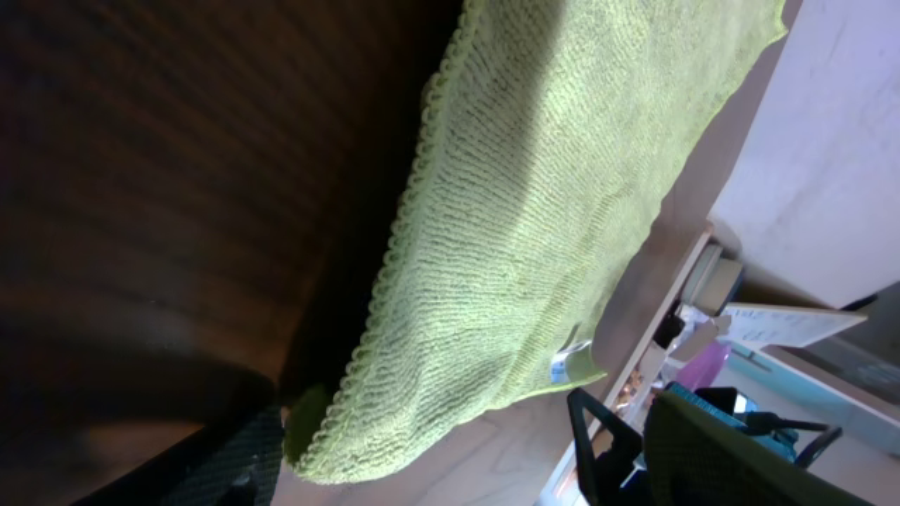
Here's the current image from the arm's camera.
Would a 5 centimeters advance of the TCP along its approach vector fall short of the cloth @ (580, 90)? Answer in JSON.
Answer: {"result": true}
Hey, is the hand aimed at the cloth to within about 2.9 centimeters? Answer in JSON.
Answer: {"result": false}
